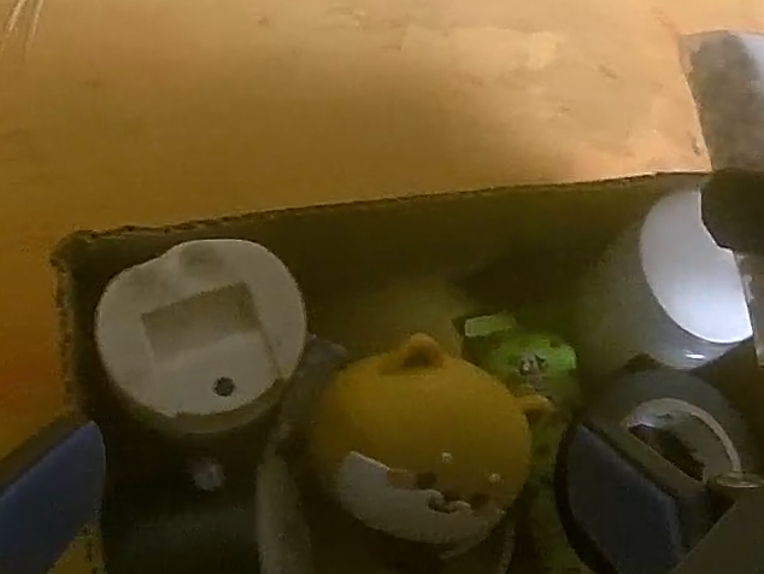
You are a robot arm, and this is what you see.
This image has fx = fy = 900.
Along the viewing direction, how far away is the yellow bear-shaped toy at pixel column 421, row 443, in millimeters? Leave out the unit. 234
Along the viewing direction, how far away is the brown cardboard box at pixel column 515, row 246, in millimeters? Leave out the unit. 288
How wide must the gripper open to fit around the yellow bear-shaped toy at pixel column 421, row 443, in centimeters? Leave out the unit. 6.1
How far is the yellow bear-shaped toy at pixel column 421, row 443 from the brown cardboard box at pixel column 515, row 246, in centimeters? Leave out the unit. 8.3
